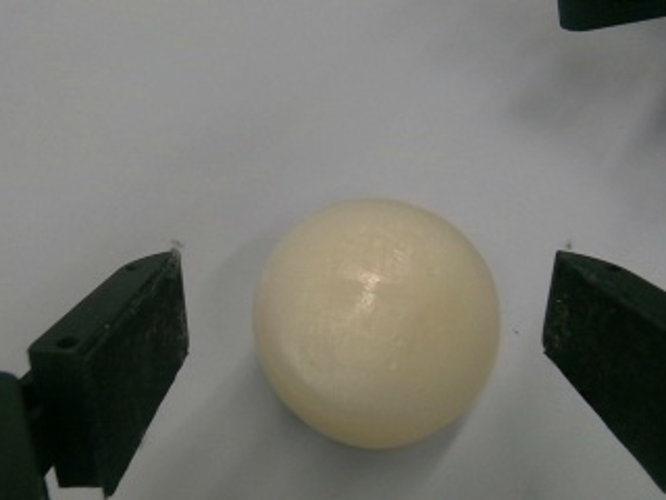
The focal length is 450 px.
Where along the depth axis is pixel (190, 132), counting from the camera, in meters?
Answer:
Roughly 0.183 m
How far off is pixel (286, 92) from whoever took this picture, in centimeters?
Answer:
Roughly 19.6 cm
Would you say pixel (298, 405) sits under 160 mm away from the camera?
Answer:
Yep
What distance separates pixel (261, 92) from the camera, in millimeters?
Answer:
Roughly 195 mm
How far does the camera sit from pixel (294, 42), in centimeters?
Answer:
Roughly 21.2 cm
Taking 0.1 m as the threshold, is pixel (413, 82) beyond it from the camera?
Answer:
Yep
